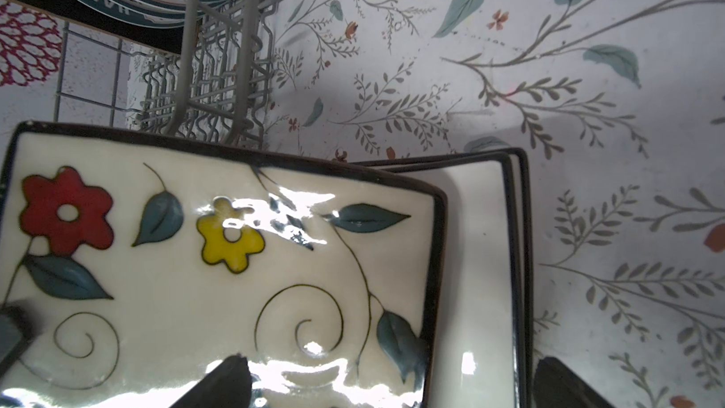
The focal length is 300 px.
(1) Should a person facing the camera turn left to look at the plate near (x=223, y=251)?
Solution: no
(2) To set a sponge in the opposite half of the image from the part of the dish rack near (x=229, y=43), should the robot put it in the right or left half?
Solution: right
